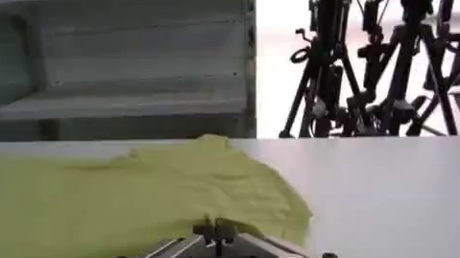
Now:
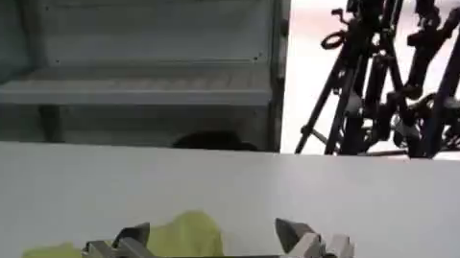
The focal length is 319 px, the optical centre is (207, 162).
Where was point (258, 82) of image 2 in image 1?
[236, 92]
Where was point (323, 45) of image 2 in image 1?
[292, 59]
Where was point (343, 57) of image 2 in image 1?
[309, 68]
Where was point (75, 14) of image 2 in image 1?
[73, 40]
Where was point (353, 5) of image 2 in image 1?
[313, 25]
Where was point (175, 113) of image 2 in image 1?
[165, 124]
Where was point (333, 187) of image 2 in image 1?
[276, 158]
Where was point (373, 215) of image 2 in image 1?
[298, 172]
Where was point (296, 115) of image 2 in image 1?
[274, 122]
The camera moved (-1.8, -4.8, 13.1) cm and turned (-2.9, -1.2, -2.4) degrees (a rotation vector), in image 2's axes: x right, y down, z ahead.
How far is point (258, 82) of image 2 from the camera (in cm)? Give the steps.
Match in image 1: (236, 92)
Lens distortion: small
Corrected for the turn = (236, 92) rotated by (2.9, 1.2, 2.4) degrees = (246, 76)
Shift in x = 246 - 258 = -12 px
Pixels from centre = 246 - 207 = 39 px
Depth = (focal length · move right - pixels from centre · move ahead) / shift = (319 · (-1.8) - 39 · 13.1) / (-12) = (-574.2 - 510.9) / (-12) = -1085.1 / (-12) = 90.4 cm
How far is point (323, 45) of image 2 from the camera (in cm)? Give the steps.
Match in image 1: (292, 59)
Lens distortion: small
Corrected for the turn = (292, 59) rotated by (2.9, 1.2, 2.4) degrees = (305, 44)
Shift in x = 305 - 323 = -18 px
Pixels from centre = 305 - 207 = 98 px
Depth = (focal length · move right - pixels from centre · move ahead) / shift = (319 · (-1.8) - 98 · 13.1) / (-18) = (-574.2 - 1283.8) / (-18) = -1858 / (-18) = 103.2 cm
